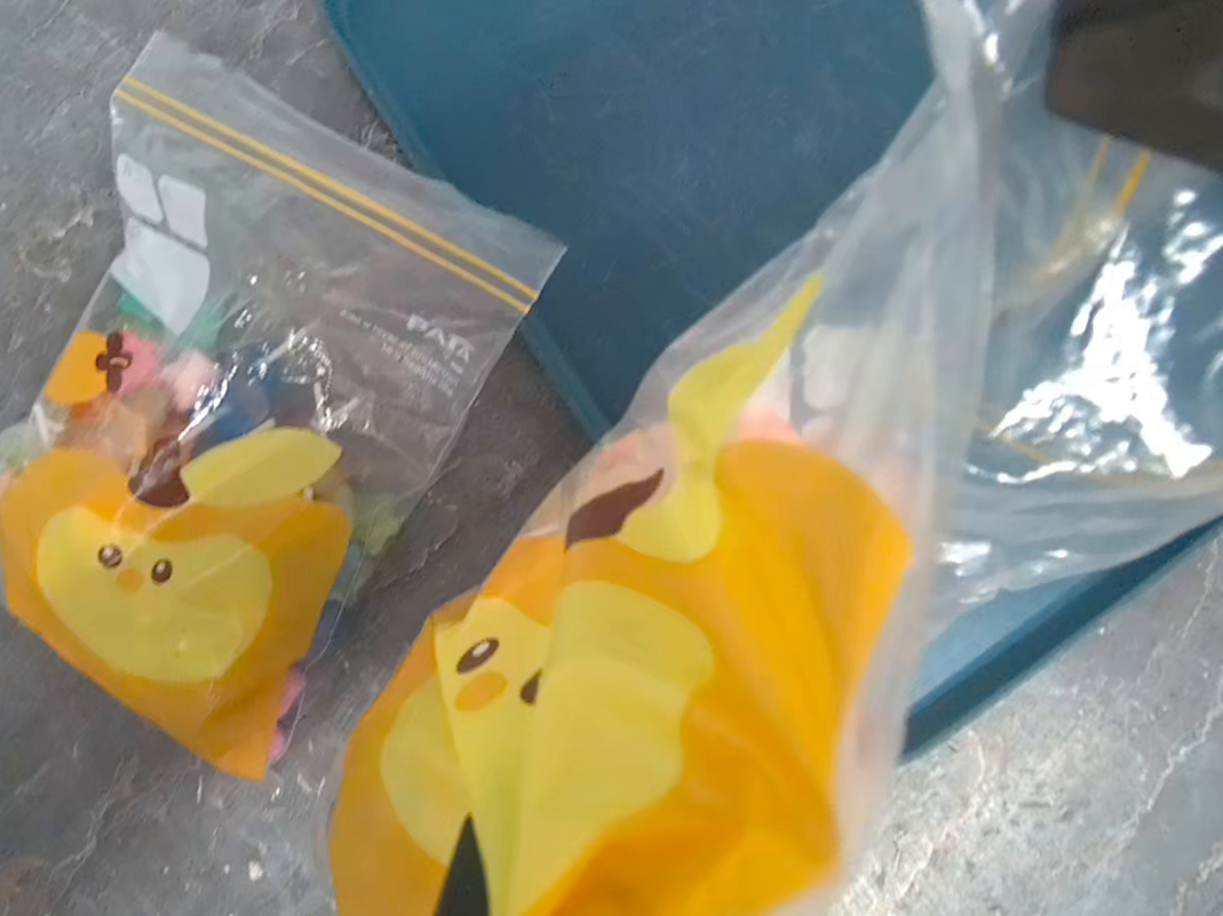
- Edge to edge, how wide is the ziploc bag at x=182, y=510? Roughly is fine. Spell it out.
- one hundred forty-one millimetres
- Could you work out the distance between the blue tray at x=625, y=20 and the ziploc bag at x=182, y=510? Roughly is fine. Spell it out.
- two hundred sixty millimetres
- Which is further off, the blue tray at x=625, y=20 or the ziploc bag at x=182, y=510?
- the blue tray
